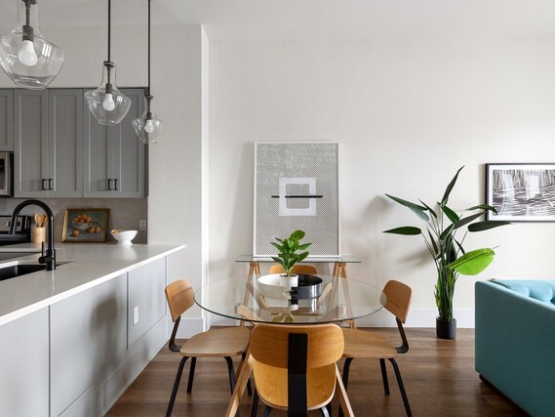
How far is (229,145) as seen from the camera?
3.87 meters

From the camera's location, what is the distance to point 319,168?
381cm

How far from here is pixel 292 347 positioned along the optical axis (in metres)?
1.49

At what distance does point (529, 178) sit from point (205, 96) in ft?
11.8

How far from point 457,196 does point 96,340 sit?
3706 millimetres

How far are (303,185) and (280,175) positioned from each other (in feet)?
0.92

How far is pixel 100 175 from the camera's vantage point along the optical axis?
348cm

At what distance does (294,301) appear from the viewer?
187cm

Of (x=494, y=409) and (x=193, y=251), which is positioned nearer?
(x=494, y=409)

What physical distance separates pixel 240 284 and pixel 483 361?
6.17ft

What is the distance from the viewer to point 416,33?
3752mm

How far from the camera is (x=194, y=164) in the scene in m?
3.49

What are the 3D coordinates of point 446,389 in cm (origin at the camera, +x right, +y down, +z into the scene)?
(123, 132, 254)

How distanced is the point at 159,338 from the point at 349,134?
2.87 metres

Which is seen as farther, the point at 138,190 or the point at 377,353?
the point at 138,190

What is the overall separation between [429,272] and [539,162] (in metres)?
1.70

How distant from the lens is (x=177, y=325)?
211 cm

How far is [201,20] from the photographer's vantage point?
3424mm

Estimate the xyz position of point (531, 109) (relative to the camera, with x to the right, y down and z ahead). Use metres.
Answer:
(2.80, -1.09, 3.86)

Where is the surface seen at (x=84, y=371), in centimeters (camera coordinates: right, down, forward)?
(-114, 96, 202)

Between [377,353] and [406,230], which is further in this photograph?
[406,230]
